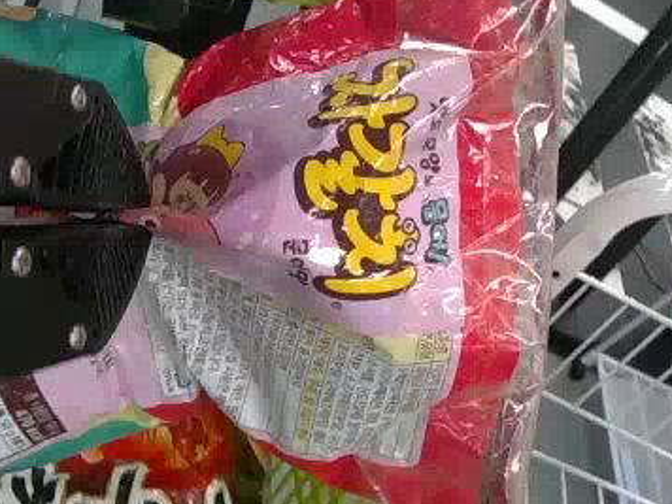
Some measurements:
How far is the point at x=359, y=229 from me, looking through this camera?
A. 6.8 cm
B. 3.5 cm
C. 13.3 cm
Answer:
C
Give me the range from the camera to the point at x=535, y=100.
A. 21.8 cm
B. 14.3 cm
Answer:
B
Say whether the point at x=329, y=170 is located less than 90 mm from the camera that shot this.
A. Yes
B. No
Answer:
B
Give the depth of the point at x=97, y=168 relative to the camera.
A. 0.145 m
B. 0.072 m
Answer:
A
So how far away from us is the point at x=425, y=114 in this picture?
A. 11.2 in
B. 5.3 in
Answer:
B
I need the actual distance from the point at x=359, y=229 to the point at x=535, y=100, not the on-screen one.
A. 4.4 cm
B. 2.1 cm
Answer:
A
